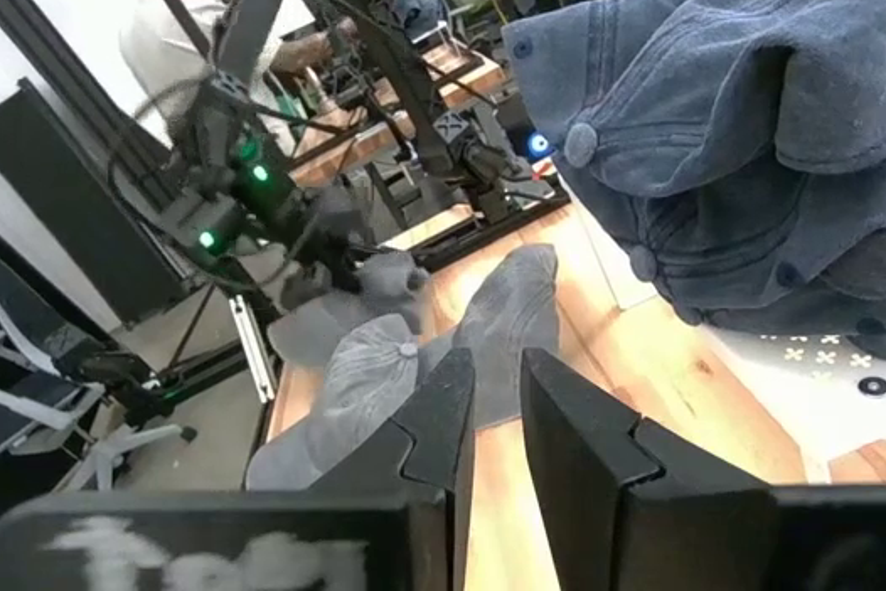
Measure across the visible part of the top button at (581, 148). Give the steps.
Real span ≈ 1.8 cm
Opposite edges: (581, 123), (581, 167)
Apparent span = 167 - 123 = 44 px
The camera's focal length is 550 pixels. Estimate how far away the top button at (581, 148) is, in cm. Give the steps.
Distance = focal length × real span / apparent span = 550 × 1.8 / 44 = 22.5 cm
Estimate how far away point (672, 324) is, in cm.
49.2
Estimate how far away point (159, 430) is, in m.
2.72
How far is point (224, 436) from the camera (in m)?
2.59
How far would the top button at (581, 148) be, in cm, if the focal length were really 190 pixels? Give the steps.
Distance = focal length × real span / apparent span = 190 × 1.8 / 44 = 7.8 cm
